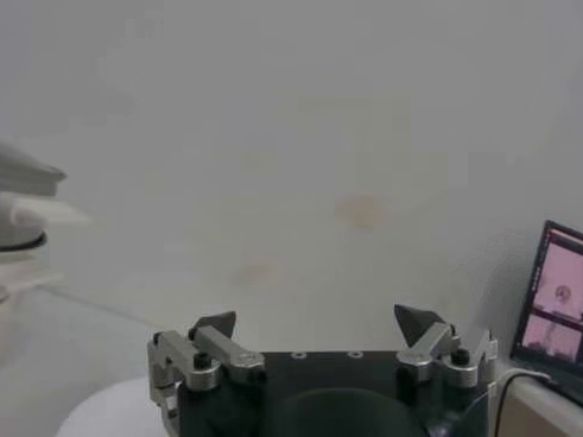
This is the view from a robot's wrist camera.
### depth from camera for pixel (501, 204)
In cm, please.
74.8

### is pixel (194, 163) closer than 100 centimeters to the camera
Yes

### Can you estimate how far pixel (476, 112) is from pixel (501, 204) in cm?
18.5

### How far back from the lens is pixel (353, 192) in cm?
72.0

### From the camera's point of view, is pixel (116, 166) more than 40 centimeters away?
Yes

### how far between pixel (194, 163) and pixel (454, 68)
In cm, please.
51.5

